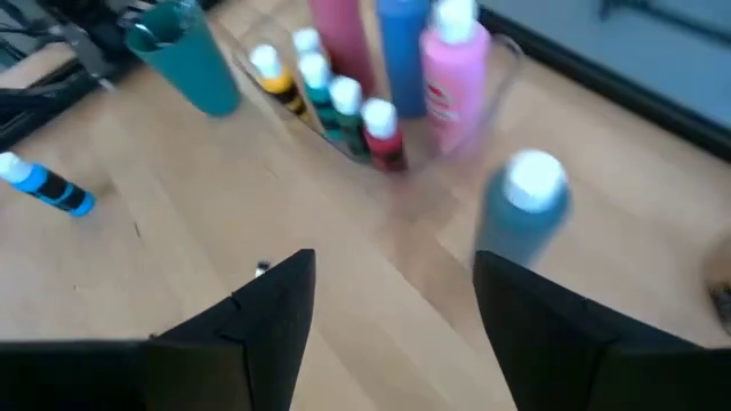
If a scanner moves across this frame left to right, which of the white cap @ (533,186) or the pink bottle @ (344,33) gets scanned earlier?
the pink bottle
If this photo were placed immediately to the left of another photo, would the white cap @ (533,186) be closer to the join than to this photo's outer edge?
yes
